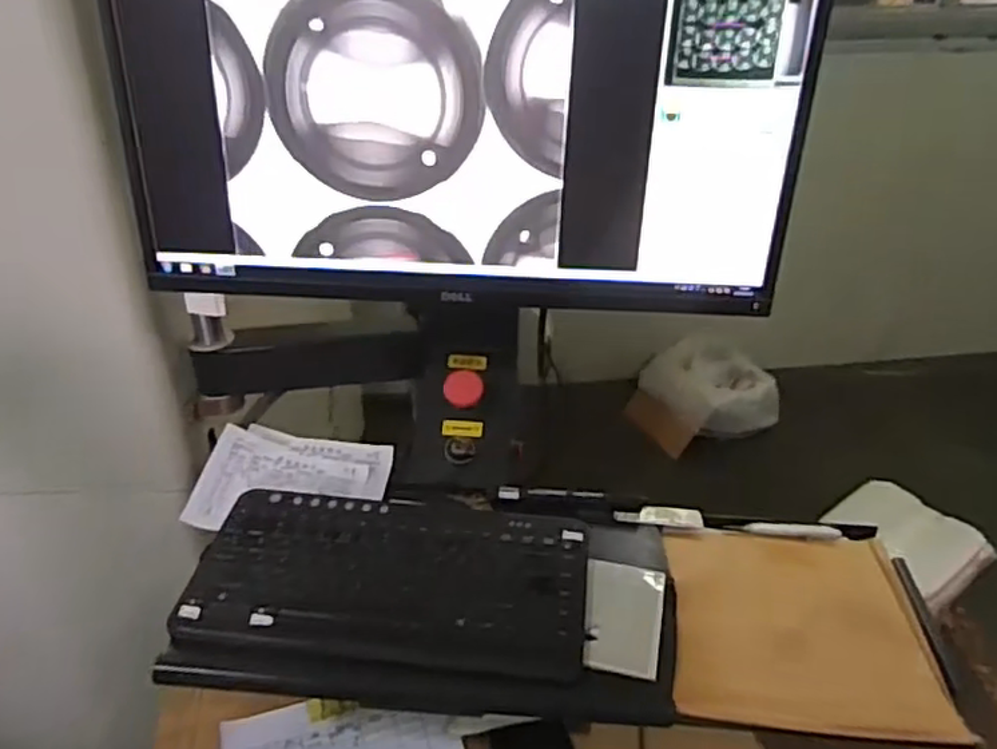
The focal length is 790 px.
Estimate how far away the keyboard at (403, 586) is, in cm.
65.4
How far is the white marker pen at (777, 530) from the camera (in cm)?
72.1
